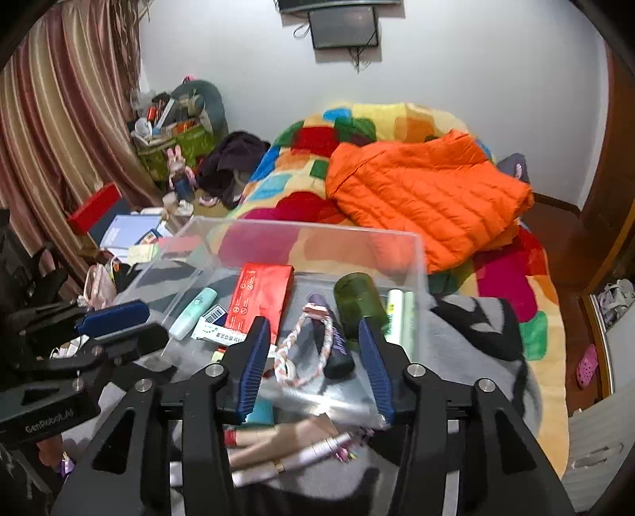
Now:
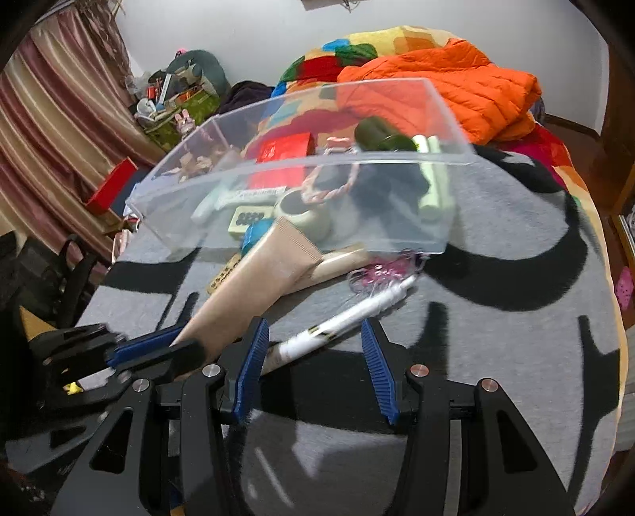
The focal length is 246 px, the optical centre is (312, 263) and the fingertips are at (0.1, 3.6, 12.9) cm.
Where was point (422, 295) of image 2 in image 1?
[360, 461]
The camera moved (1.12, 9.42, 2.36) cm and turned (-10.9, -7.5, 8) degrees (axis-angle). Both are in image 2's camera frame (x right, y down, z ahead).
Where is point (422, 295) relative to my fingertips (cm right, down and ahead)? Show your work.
Same point in image 1: (360, 461)
Lens distortion: too large to triangulate
Depth ≈ 13.0 cm
Right of the camera ≈ 6.3 cm
Down from the camera ≈ 1.8 cm
From the fingertips = (right, down, depth) - fingertips = (6.3, 1.8, 13.0) - (0.1, 3.6, 12.9) = (6.2, -1.8, 0.1) cm
If I closed now, would that point be between the fingertips? no
